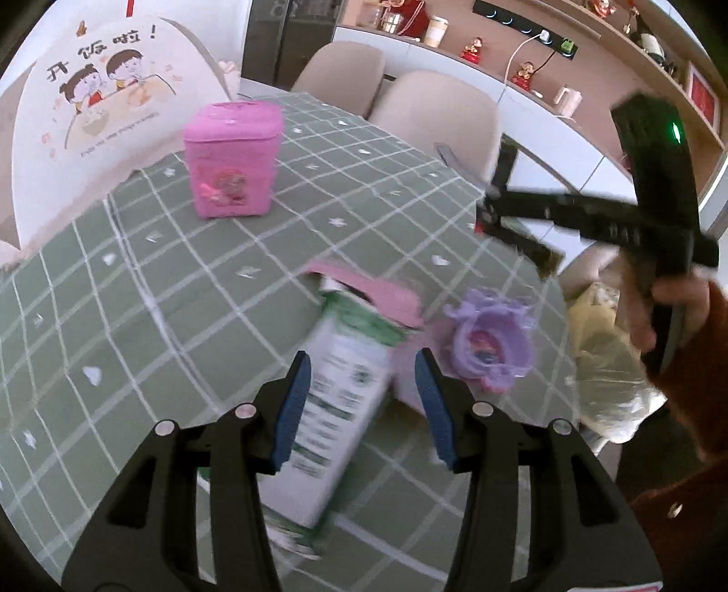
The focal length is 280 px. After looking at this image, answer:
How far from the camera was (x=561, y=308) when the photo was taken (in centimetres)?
28.7

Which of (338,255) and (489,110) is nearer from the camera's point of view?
(338,255)

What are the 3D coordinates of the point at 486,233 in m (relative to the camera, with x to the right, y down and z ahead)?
(0.091, -0.041, 0.185)

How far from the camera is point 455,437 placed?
68 mm

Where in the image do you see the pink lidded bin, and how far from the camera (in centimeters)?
(232, 168), 18.6 centimeters

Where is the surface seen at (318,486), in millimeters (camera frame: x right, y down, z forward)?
(-20, 94, 110)

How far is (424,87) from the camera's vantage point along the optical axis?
691mm

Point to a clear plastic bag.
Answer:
(605, 355)

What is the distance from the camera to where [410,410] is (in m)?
0.175

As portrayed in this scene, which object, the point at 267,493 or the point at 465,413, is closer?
the point at 465,413

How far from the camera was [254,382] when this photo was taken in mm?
160

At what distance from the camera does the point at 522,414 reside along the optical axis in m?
0.191

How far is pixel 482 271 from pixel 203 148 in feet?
0.937

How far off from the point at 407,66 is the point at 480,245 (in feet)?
3.294

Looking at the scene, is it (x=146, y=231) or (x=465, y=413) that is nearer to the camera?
(x=465, y=413)

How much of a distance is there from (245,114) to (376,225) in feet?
0.536

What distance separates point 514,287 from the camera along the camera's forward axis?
281 millimetres

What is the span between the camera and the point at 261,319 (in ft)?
0.611

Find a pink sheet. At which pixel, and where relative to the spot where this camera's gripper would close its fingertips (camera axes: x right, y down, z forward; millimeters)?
[373,291], offset (10, -34, 89)

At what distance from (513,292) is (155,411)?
0.338 meters
